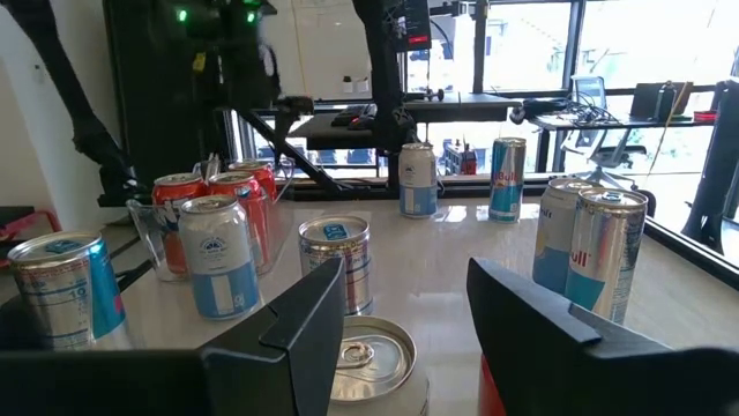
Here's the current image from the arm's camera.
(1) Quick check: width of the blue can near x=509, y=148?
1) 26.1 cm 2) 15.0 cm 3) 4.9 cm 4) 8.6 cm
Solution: 3)
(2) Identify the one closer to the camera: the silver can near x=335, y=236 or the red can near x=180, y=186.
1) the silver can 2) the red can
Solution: 1)
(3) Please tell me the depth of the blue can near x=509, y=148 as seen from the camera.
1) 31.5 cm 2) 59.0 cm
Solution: 2)
